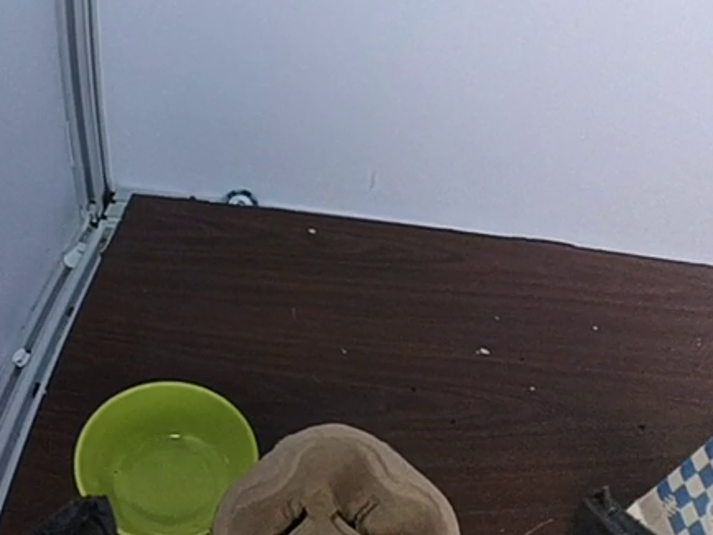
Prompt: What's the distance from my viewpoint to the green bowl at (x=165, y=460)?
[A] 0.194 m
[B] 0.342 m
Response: [B]

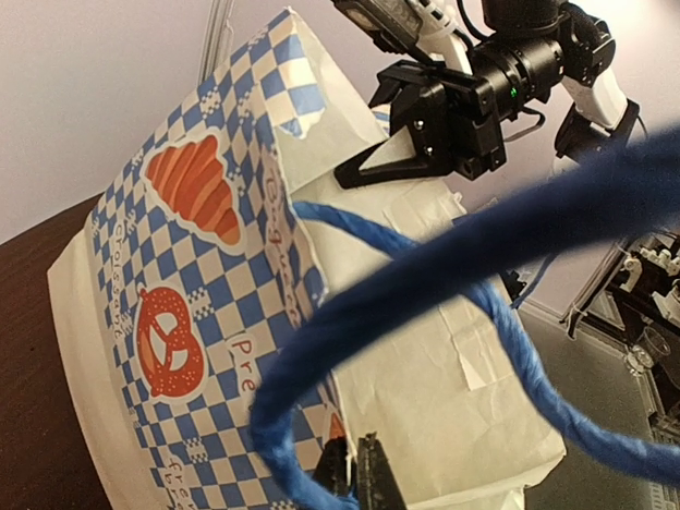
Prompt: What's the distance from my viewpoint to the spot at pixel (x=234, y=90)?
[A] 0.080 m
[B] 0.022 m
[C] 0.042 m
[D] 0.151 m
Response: [D]

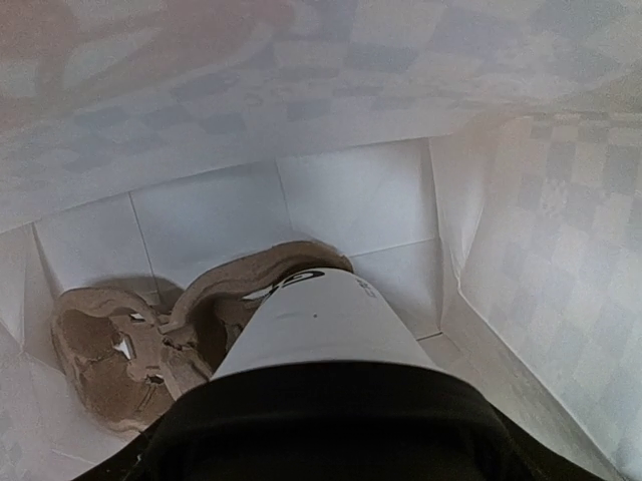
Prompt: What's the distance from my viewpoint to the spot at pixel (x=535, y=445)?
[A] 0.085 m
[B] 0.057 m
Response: [B]

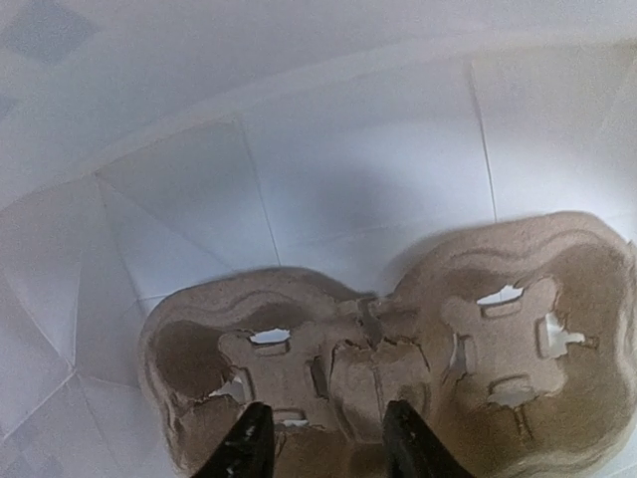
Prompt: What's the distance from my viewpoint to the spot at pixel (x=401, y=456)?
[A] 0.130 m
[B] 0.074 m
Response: [B]

